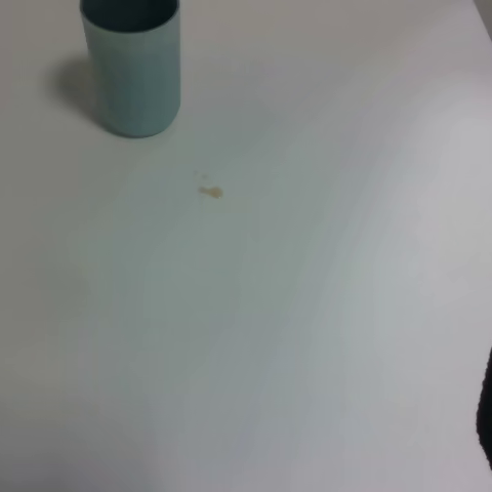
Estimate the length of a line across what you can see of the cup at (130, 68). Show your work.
Real size ≈ 6.2 cm
Opposite edges: (93, 68), (179, 68)
Size in pixels = 179 − 93 = 86 px
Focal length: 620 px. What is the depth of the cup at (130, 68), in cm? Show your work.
Depth = focal length × real size / size in pixels = 620 × 6.2 / 86 = 44.7 cm
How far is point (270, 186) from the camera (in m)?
0.470
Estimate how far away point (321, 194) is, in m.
0.468
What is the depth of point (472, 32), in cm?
60.6
